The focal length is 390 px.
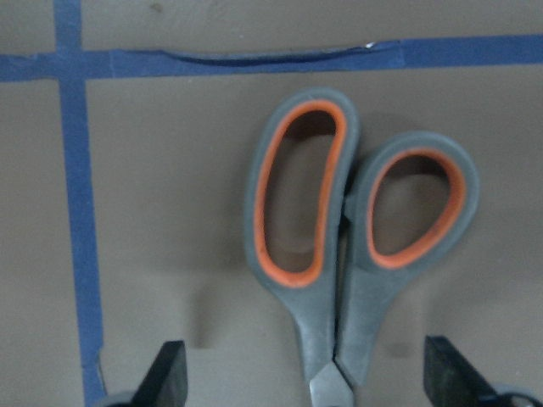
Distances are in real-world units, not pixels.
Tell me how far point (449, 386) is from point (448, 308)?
30mm

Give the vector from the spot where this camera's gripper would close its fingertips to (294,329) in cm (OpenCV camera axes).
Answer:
(-0.4, -1.0, -1.0)

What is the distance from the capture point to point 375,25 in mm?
136

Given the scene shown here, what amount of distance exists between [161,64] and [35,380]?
0.439ft

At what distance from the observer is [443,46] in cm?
13.6

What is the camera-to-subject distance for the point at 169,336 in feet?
0.501

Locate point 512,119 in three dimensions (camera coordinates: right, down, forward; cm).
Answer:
(8.4, -3.0, 13.8)

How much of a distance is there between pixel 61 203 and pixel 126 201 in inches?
0.99

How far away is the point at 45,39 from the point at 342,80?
0.108 meters

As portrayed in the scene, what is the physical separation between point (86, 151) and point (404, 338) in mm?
138

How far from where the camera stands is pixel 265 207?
0.476 feet

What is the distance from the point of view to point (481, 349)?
0.148 metres

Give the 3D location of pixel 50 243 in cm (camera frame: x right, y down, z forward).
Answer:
(-8.5, 1.5, 15.0)

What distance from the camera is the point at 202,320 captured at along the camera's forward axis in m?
0.151

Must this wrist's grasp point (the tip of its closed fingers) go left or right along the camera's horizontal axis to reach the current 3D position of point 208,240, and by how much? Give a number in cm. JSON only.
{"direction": "left", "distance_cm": 3.6}

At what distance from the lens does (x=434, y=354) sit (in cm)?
13.6

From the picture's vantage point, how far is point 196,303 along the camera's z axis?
0.494 ft

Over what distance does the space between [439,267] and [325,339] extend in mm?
50

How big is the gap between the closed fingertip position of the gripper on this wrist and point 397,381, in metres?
0.038

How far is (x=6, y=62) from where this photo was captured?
0.143 metres

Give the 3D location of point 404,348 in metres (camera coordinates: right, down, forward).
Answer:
(0.050, 0.054, 0.149)
